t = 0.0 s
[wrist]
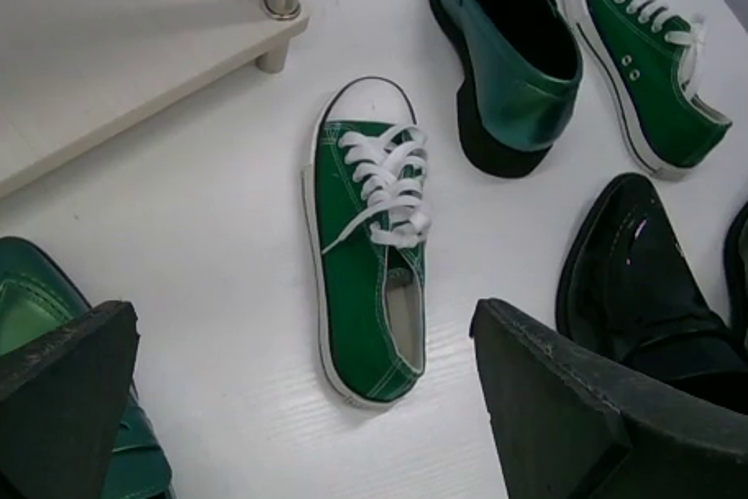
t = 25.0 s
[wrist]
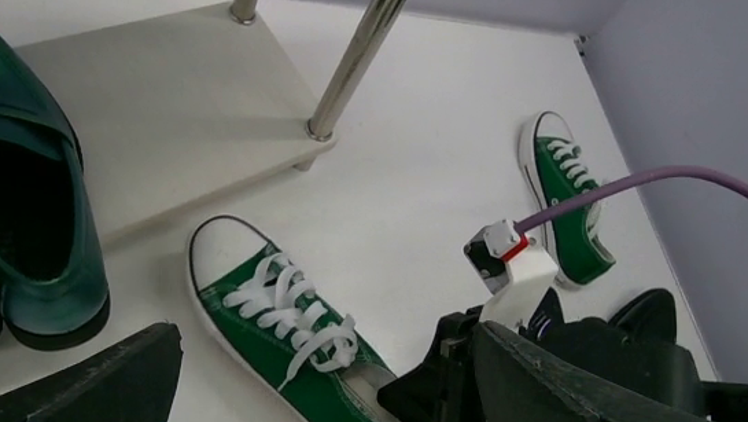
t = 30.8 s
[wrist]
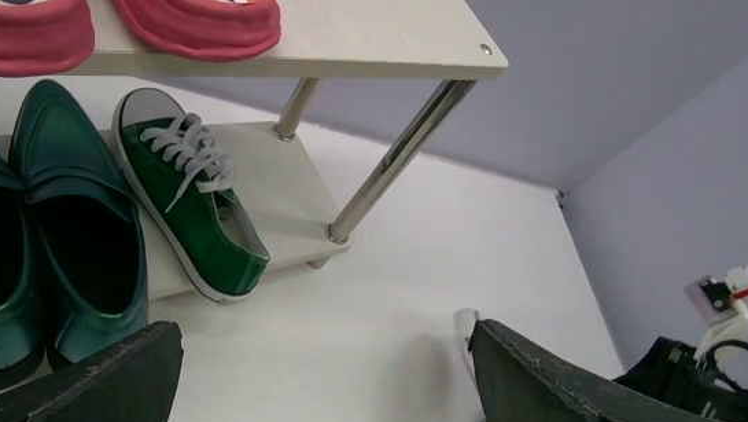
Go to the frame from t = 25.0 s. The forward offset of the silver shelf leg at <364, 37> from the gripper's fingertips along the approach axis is 0.35 m.
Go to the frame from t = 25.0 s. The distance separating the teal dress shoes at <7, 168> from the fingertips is 0.32 m.
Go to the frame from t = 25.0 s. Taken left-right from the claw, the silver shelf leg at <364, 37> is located 0.02 m right.
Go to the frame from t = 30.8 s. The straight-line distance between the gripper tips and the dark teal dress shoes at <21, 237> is 0.32 m.
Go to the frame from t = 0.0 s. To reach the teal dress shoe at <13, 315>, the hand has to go left.
